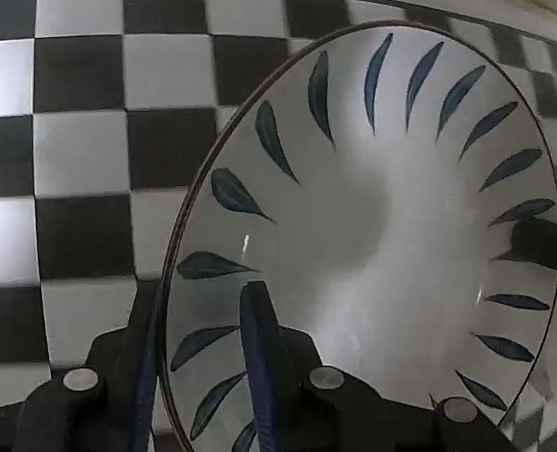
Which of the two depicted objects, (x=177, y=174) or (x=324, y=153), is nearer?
(x=324, y=153)

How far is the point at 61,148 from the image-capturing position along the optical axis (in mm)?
180

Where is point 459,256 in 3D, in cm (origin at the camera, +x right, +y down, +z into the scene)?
(7.5, 1.4, 17.2)

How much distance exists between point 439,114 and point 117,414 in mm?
142

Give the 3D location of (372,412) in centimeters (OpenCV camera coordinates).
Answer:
(1.7, 3.3, 7.2)

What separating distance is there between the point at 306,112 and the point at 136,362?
0.086 meters

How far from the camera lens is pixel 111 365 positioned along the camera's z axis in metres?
0.082

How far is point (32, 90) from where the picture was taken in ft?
0.572

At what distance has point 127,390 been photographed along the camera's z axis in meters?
0.076

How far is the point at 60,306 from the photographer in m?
0.179

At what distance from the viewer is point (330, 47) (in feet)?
0.412

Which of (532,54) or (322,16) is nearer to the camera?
(322,16)

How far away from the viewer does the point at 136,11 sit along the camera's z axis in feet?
0.631

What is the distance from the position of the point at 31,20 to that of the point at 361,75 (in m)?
0.158

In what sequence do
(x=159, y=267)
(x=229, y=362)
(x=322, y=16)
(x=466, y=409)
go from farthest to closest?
(x=322, y=16) > (x=159, y=267) > (x=229, y=362) > (x=466, y=409)

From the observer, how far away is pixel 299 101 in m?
0.127

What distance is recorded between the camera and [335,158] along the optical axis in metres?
0.142

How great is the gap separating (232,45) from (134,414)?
0.187 meters

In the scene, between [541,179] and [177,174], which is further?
[177,174]

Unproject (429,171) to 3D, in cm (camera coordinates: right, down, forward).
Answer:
(5.8, -1.9, 16.0)

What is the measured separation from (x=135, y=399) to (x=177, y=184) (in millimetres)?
137

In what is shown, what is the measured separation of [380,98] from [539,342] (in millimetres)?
133

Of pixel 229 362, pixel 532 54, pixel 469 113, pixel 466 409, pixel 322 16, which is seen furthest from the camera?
pixel 532 54
